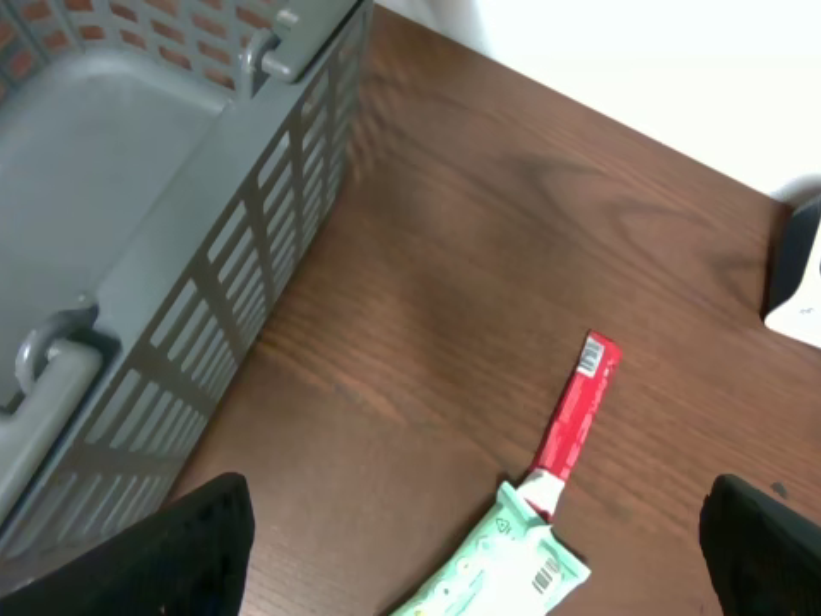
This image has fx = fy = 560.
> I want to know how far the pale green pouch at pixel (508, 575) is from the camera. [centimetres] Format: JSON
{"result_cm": 36.6}
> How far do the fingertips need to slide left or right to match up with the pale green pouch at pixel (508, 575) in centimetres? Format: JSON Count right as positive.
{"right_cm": 2.4}
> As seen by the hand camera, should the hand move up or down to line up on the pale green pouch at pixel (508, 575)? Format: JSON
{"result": "down"}
